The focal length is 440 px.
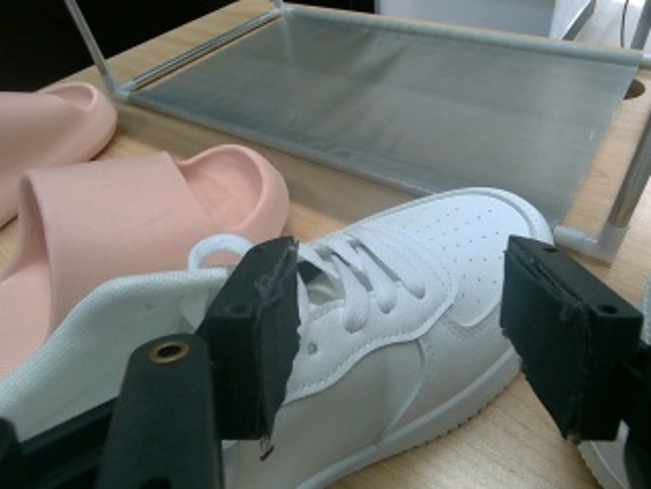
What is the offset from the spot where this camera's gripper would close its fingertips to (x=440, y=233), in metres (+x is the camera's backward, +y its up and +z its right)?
(-0.075, 0.011, 0.031)

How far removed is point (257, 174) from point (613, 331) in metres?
0.239

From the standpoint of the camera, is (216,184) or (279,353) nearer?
(279,353)

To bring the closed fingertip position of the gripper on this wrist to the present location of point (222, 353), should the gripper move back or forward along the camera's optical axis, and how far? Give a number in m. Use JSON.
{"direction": "back", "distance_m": 0.039}

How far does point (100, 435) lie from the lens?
0.068m

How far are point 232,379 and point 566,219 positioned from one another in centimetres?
25.3

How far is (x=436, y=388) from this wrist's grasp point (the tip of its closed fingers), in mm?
68

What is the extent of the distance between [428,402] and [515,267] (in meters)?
0.085

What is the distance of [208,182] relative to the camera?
12.03 inches

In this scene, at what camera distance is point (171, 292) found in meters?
0.141

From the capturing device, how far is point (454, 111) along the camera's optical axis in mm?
363

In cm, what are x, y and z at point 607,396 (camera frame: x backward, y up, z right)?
(-7.0, -2.5, 4.7)

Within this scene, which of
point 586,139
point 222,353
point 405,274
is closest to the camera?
point 222,353

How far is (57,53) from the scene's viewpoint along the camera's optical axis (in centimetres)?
105.8

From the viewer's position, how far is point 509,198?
20.1 cm

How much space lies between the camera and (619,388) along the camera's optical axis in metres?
0.069

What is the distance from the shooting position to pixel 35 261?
26.3 cm

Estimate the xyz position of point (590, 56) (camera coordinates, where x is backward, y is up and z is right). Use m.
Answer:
(-0.391, 0.176, 0.249)

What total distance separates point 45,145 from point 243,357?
366mm

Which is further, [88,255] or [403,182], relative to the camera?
[403,182]

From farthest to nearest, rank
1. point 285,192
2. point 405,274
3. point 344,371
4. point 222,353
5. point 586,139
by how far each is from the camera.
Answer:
point 586,139, point 285,192, point 405,274, point 344,371, point 222,353

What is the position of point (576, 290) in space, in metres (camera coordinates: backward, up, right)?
(-0.075, -0.008, 0.045)

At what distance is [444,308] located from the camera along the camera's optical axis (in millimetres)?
154

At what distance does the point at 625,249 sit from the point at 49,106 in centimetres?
42.2

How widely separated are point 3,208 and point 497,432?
364mm

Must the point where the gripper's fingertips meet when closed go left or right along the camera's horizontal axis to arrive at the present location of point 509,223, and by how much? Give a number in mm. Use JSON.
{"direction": "right", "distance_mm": 64}

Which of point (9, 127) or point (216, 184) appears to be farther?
point (9, 127)
